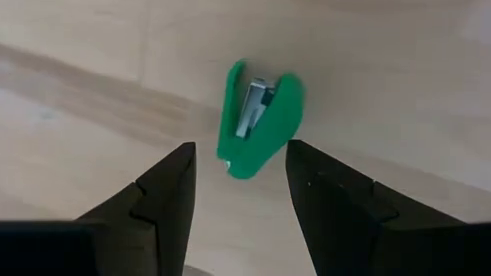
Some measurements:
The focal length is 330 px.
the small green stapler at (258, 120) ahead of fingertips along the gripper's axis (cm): 0.8
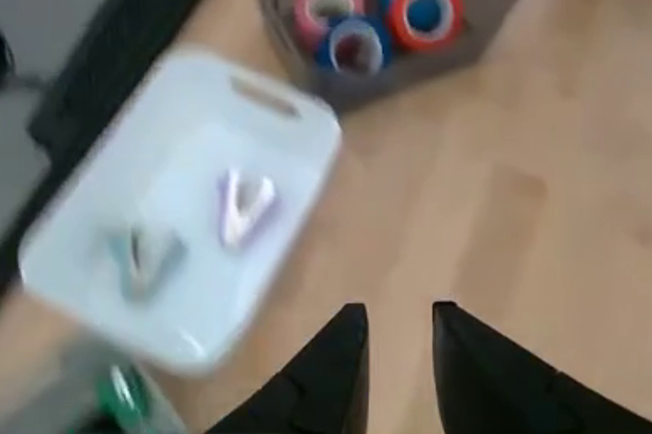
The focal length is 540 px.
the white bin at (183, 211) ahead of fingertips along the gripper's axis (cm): 30.4
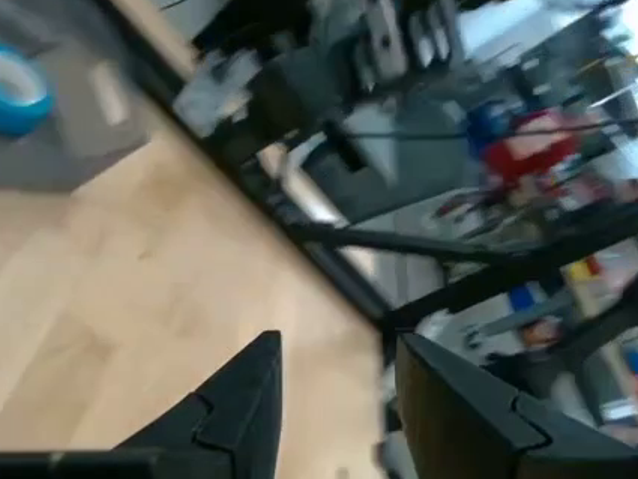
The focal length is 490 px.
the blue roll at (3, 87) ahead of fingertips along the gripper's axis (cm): 27.7
